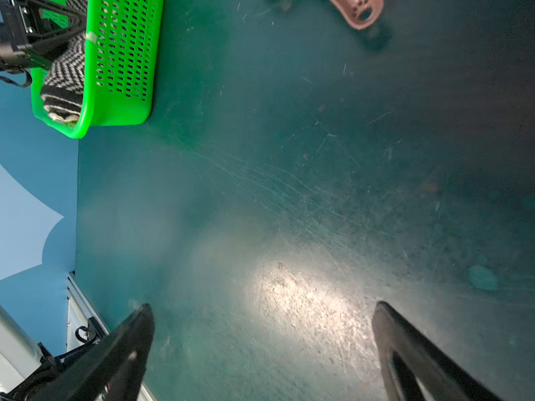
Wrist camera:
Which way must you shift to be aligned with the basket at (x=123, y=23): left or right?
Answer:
left
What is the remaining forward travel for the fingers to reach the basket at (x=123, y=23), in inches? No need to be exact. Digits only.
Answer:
11
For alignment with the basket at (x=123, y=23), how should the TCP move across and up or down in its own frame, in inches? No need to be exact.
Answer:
left 7, then up 6
